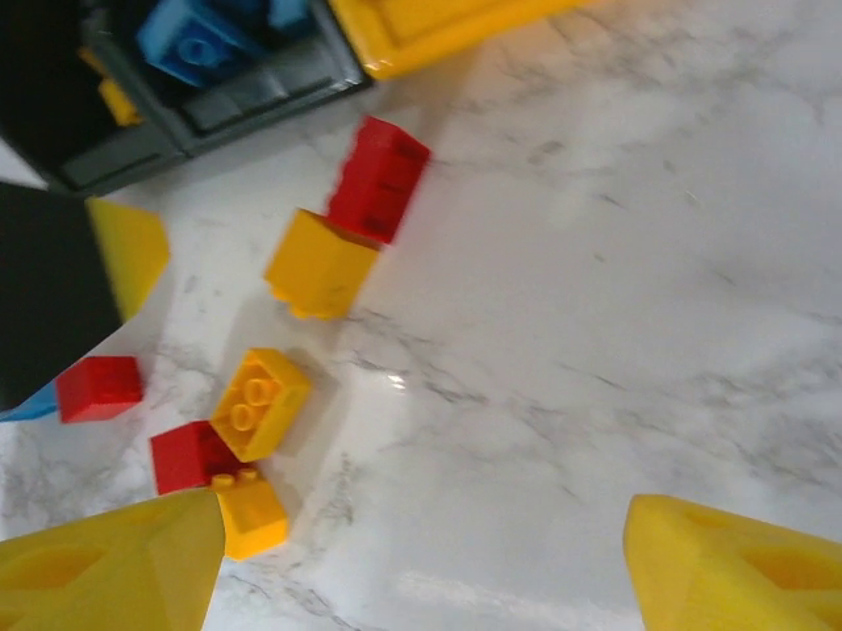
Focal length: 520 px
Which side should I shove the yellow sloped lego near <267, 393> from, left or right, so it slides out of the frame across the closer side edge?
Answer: Right.
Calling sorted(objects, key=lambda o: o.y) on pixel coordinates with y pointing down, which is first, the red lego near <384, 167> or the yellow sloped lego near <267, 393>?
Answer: The red lego.
